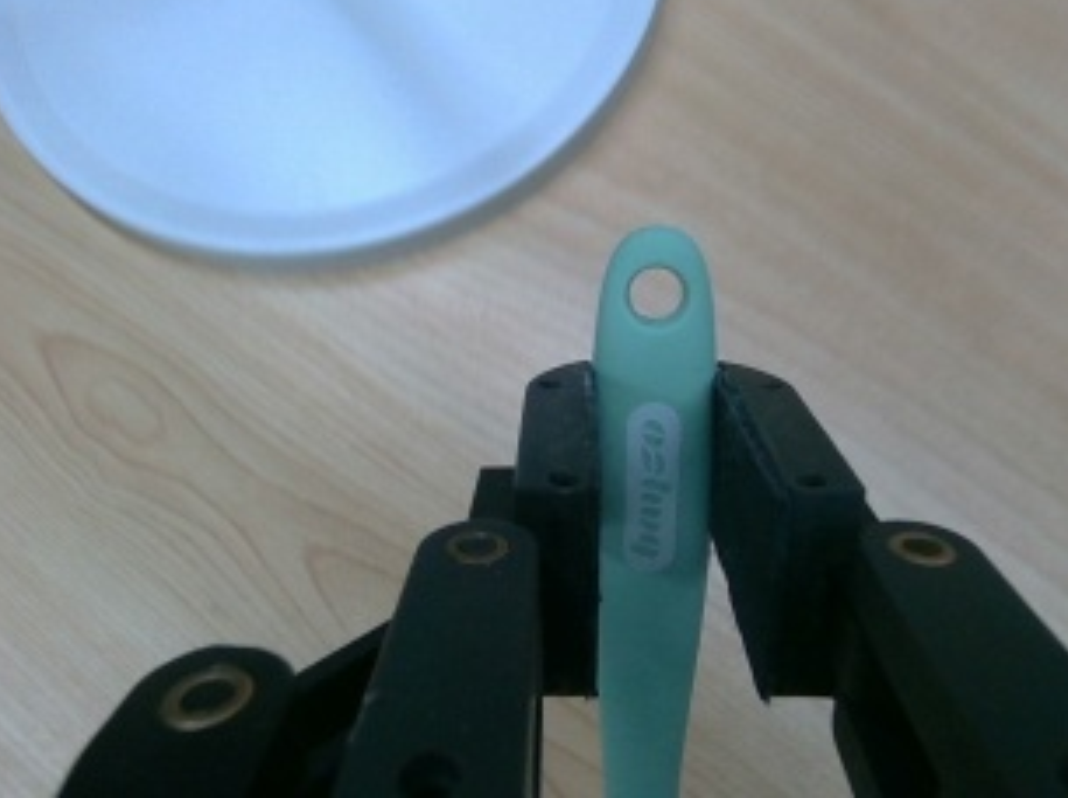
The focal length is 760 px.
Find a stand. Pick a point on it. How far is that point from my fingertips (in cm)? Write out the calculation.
Where the fingertips would meet: pixel (647, 421), depth ≈ 11.2 cm
Stand: pixel (309, 78), depth ≈ 21.7 cm
Ahead = object depth - fingertip depth = 21.7 - 11.2 = 10.5 cm
Right of the fingertips ≈ -8.8 cm
Down from the fingertips ≈ -9.2 cm
Total distance = √(ahead² + right² + down²) = √(10.5² + (-8.8)² + (-9.2)²) = 16.5 cm
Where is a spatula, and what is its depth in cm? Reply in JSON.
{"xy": [653, 467], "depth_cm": 9.8}
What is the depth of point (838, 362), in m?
0.201
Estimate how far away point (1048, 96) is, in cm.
21.8
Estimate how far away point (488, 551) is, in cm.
7.0
